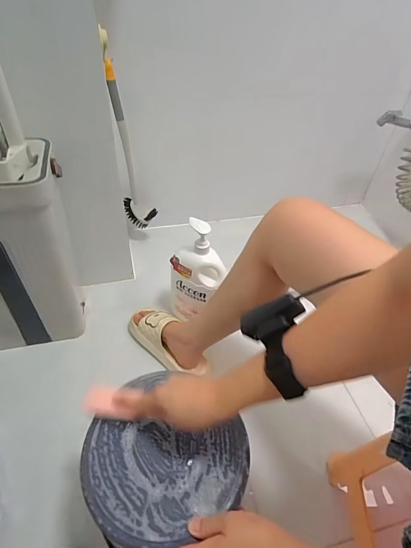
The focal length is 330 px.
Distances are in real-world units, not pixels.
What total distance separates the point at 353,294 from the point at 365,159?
1170 millimetres

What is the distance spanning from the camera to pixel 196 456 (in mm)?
432

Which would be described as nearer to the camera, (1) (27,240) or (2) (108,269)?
(1) (27,240)

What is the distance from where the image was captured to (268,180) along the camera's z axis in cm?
130.3

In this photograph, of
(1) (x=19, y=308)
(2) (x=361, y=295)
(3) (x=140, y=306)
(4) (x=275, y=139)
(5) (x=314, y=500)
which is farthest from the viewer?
(4) (x=275, y=139)

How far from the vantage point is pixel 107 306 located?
983 mm

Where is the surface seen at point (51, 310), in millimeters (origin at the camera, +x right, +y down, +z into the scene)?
(-346, 82, 737)

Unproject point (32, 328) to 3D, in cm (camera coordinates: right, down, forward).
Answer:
(-41.0, 12.8, 77.4)

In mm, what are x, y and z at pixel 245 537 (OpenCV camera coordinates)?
(40, 268, 333)

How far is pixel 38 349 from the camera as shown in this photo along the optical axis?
35.33 inches

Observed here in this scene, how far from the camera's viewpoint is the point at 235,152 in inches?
48.03

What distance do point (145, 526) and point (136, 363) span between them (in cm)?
64.5

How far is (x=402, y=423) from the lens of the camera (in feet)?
1.180

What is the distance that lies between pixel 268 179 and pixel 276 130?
0.221 meters

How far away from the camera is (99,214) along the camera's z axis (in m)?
0.926

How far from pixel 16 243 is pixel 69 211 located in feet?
0.965

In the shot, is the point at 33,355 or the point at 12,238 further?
the point at 33,355

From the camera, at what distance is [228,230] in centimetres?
130.2

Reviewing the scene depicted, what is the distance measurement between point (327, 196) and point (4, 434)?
52.53 inches

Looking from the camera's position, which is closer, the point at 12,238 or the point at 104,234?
the point at 12,238

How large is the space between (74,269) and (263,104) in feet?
2.486

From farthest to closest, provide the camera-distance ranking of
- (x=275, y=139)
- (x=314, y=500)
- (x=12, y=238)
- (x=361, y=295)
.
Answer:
(x=275, y=139)
(x=314, y=500)
(x=12, y=238)
(x=361, y=295)

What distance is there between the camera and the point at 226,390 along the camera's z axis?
35.4 centimetres
